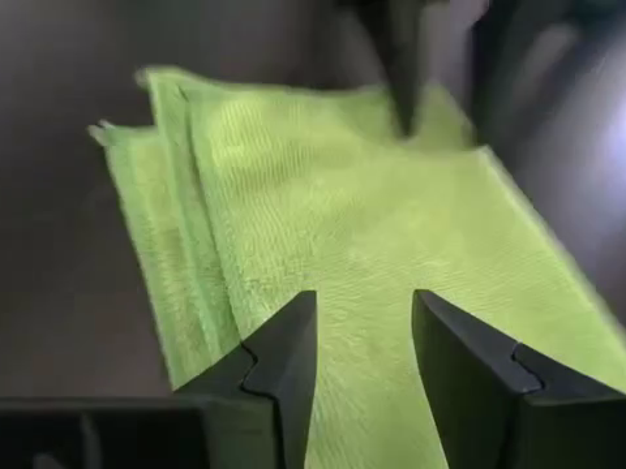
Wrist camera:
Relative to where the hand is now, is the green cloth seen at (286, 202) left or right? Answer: Should be left.
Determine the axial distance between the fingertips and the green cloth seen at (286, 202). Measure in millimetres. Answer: Roughly 74 millimetres ahead of the tips.
